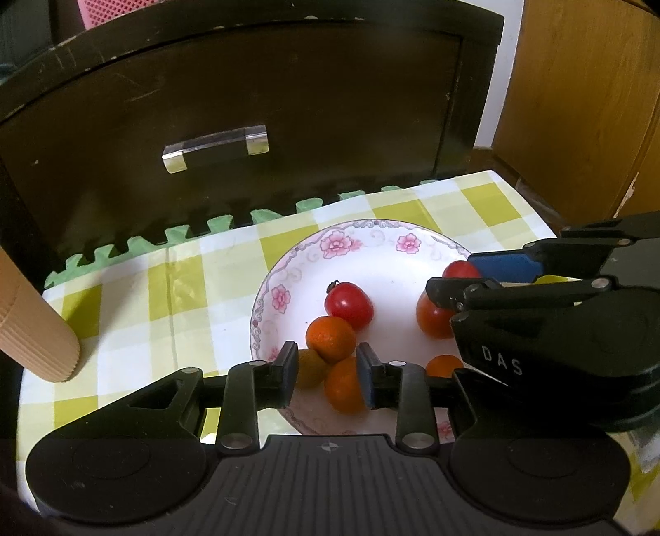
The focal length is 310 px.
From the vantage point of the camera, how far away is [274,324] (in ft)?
0.681

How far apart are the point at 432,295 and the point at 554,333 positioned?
0.104 meters

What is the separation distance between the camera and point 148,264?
259 mm

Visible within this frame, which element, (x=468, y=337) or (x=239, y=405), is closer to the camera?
(x=239, y=405)

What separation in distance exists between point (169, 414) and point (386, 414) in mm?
151

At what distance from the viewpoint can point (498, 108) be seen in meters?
0.701

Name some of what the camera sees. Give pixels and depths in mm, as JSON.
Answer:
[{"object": "brown kiwi", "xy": [310, 368], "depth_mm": 179}, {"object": "small red tomato", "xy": [349, 305], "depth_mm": 207}, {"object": "flowered plate", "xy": [363, 235], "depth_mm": 251}]

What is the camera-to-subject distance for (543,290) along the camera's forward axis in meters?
0.092

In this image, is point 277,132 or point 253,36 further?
point 277,132

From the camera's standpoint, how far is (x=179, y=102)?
0.197 meters

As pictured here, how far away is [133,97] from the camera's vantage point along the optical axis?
178 millimetres

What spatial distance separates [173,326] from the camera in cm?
22.6

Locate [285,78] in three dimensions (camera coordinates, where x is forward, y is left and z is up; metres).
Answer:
(0.210, 0.036, 0.162)

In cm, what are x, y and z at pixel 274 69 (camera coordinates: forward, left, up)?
(20.2, 4.3, 16.6)

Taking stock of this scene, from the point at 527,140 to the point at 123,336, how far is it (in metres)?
0.933

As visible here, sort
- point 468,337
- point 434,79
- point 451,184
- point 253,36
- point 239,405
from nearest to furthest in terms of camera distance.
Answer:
point 239,405 → point 468,337 → point 253,36 → point 434,79 → point 451,184

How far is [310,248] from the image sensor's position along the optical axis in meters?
0.237

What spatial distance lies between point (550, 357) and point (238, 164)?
27.3 cm
